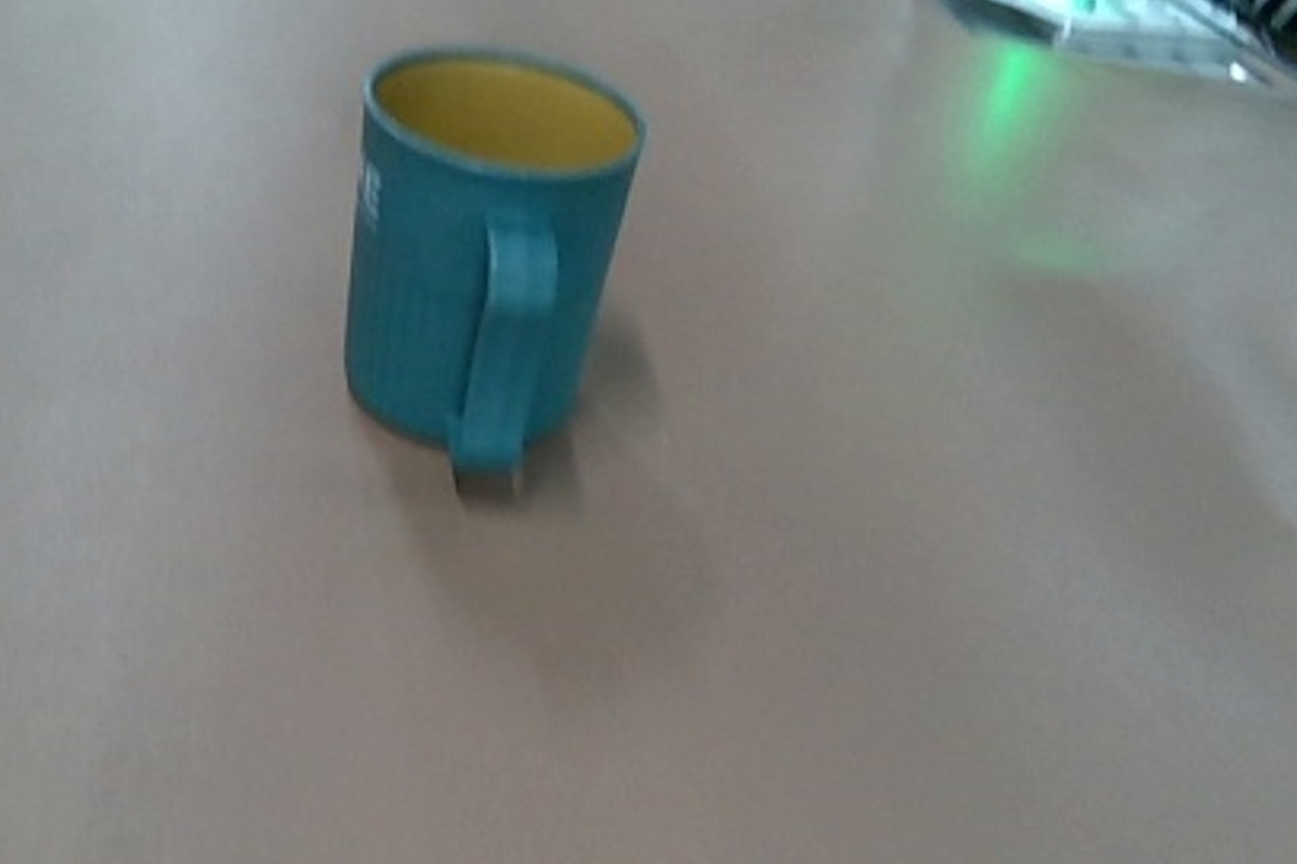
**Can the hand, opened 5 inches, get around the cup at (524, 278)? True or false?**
True.

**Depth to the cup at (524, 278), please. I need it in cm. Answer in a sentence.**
The cup at (524, 278) has a depth from the camera of 31.9 centimetres.

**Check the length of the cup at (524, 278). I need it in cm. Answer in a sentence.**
The real-world length of the cup at (524, 278) comes to approximately 12.0 centimetres.

